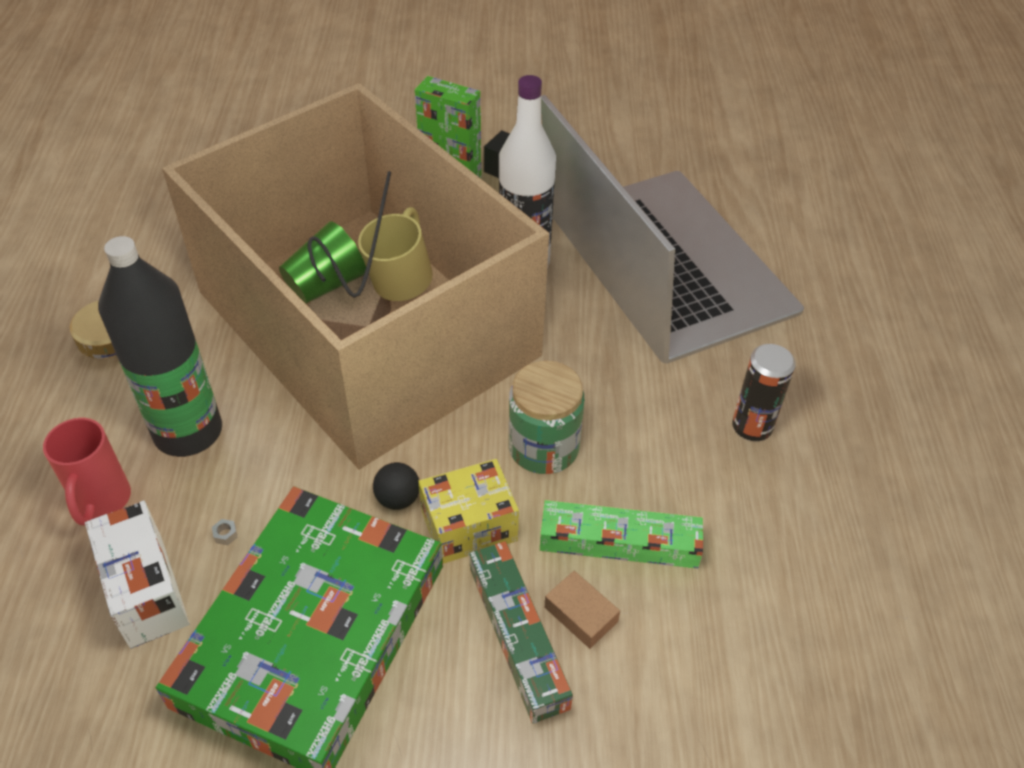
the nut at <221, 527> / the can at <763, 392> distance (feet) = 2
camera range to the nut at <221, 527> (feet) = 4
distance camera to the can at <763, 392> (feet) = 4
